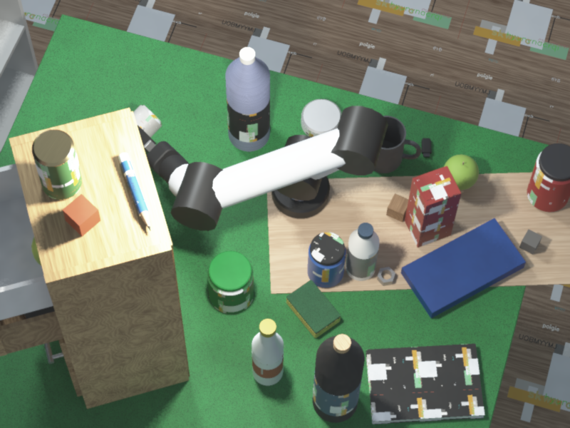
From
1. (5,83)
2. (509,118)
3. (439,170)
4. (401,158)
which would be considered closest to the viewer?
(439,170)

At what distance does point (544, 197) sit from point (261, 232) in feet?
1.894

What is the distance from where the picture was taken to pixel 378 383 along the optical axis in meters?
2.916

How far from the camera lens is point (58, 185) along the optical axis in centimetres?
238.0

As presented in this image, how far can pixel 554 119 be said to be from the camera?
13.300ft

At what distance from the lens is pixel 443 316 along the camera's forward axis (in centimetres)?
299.8

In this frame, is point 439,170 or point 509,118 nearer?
point 439,170

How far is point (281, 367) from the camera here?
2.882m

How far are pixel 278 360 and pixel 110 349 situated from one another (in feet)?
1.094

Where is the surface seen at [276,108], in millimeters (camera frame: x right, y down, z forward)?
(-19, -224, 3205)

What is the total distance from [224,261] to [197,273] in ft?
0.444

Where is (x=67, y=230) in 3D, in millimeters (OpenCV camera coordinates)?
(-347, 26, 2405)

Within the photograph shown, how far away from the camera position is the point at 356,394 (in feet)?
9.203

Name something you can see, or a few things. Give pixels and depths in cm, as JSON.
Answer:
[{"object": "bottle", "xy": [267, 354], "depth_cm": 279.4}, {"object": "nut", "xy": [387, 271], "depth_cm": 302.6}]

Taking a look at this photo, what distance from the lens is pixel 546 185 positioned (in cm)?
300.0

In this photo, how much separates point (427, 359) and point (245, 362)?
355mm

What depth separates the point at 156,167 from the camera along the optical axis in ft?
9.631

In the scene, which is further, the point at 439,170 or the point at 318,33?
the point at 318,33
